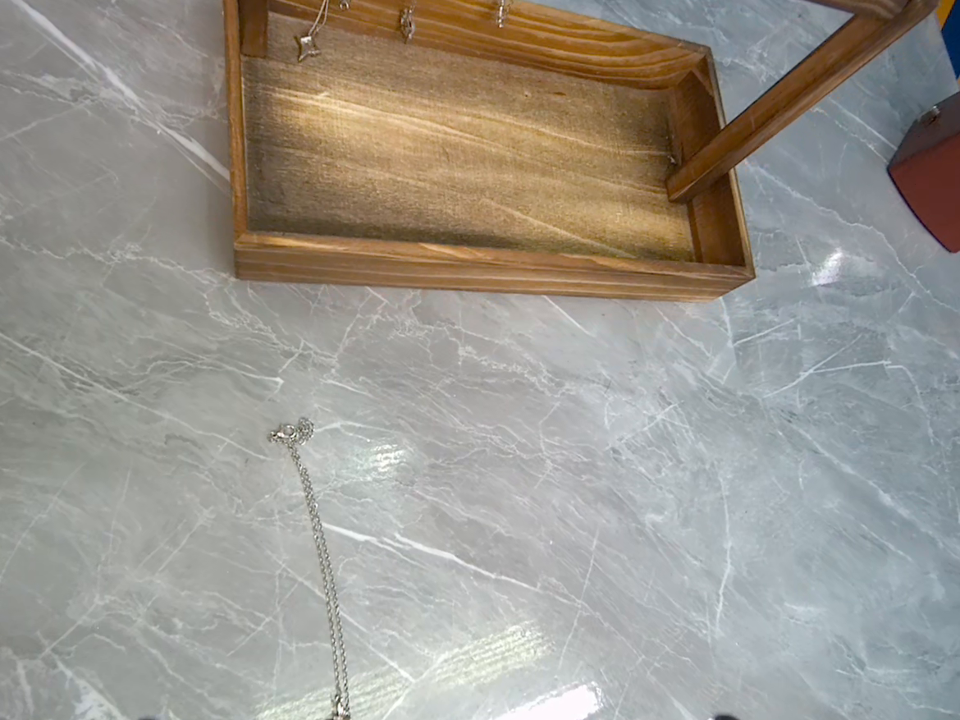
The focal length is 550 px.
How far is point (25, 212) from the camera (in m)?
0.244
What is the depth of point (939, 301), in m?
0.454
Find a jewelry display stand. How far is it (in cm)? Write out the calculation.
Location: (518, 159)
Opposite edges: (581, 16), (581, 295)
Apparent size = 295 - 16 = 279 px
Actual size ≈ 15.8 cm
Distance from the camera = focal length × actual size / apparent size = 550 × 15.8 / 279 = 31.1 cm
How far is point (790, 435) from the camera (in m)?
0.374
